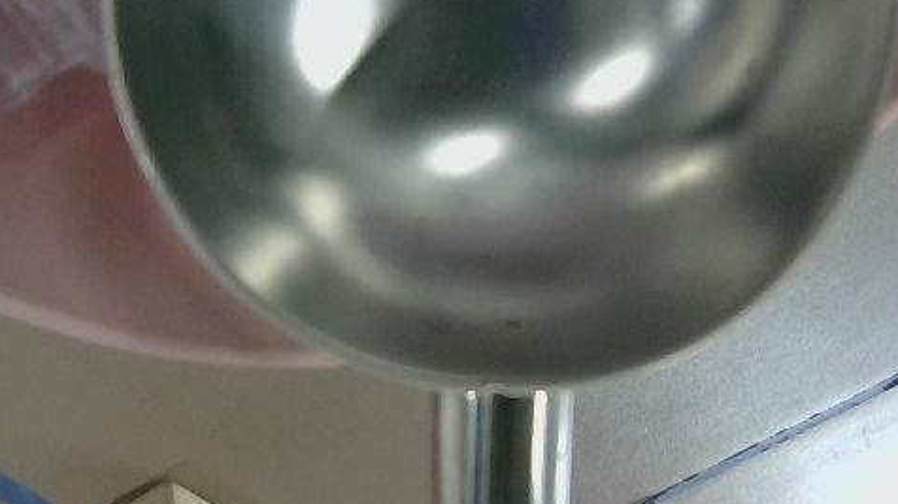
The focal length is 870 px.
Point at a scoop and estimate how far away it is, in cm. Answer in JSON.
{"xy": [502, 38], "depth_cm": 9.6}
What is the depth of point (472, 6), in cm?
9.5
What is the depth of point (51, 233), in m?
0.139
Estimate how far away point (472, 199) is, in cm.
9.7
